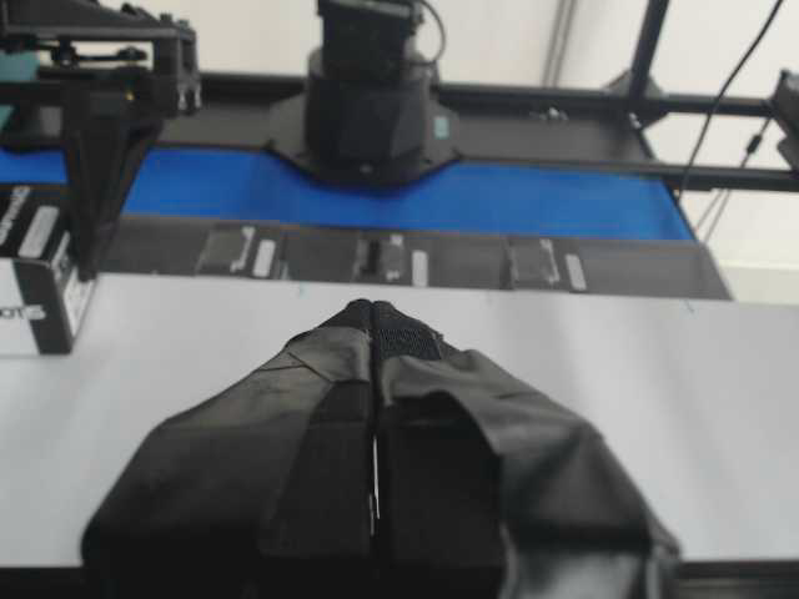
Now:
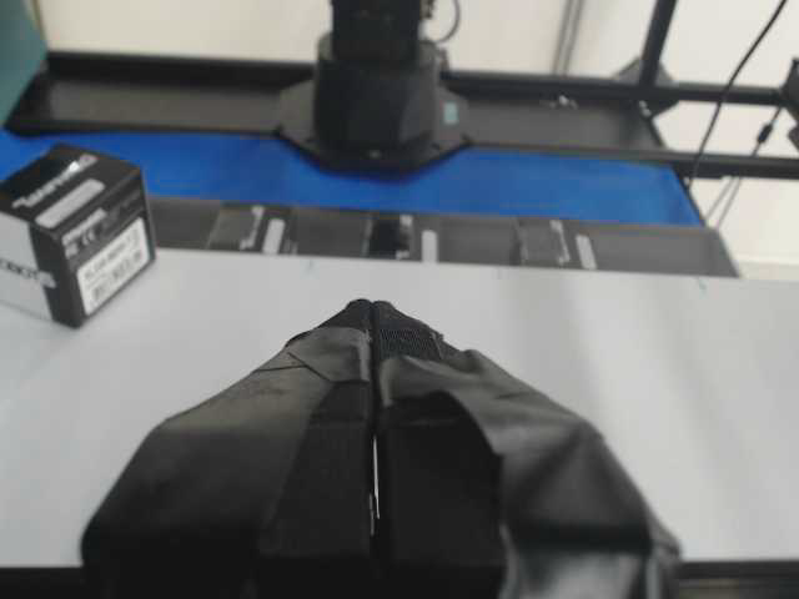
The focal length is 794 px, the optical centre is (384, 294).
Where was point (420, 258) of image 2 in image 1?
[410, 280]
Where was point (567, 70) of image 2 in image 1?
[557, 82]
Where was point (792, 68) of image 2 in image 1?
[780, 78]
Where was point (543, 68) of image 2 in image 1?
[533, 80]
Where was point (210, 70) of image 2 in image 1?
[200, 85]
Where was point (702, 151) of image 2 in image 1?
[691, 163]
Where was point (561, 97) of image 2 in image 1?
[551, 110]
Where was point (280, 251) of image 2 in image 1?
[270, 272]
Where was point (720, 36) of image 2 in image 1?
[710, 46]
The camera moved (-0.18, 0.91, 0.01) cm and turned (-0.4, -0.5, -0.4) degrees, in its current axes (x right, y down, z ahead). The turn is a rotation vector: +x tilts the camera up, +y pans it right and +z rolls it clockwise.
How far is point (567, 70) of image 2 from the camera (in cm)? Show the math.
In image 1: (557, 82)
Lens distortion: small
Without the rotation = (557, 82) rotated by (0.4, 0.5, 0.4) degrees = (566, 77)
Parallax in y = 77 − 70 = 7 px, too small to triangulate
Estimated depth ≈ 153.9 cm
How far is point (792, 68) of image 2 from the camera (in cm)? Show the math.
In image 1: (780, 78)
Lens distortion: small
Without the rotation = (780, 78) rotated by (0.4, 0.5, 0.4) degrees = (791, 74)
Parallax in y = 74 − 68 = 6 px, too small to triangulate
Estimated depth ≈ 92.6 cm
